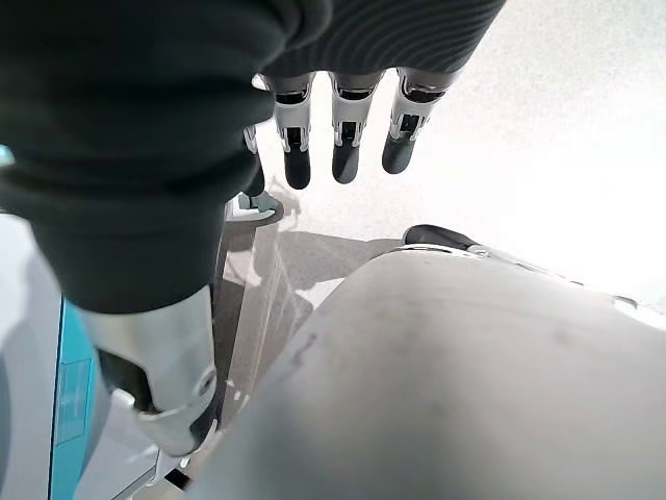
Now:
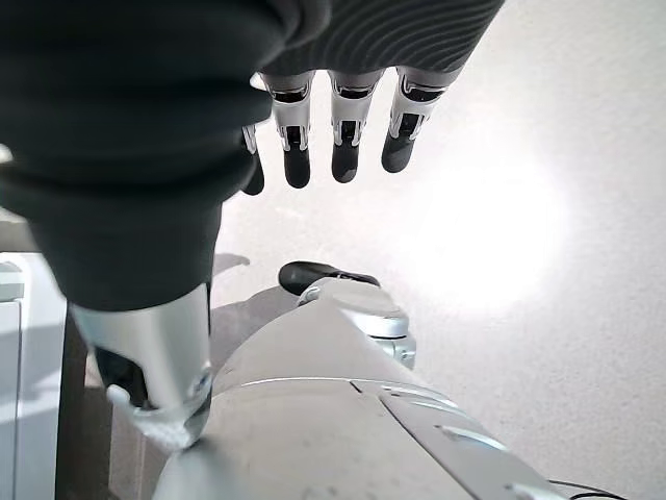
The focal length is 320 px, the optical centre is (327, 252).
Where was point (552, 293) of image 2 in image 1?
out of view
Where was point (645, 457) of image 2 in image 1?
out of view
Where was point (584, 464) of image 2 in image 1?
out of view
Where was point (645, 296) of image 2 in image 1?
out of view
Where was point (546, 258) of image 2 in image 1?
out of view
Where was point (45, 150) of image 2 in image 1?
on the gripper
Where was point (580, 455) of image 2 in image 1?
out of view
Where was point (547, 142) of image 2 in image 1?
out of view
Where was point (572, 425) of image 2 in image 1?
out of view
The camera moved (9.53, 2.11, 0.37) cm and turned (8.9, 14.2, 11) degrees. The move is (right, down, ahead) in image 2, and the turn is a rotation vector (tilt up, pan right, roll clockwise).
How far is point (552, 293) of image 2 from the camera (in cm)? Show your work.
Match in image 1: out of view, so can't triangulate
Depth by eye ≈ 62.4 cm
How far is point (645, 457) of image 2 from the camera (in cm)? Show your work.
Match in image 1: out of view, so can't triangulate
Depth by eye ≈ 57.6 cm
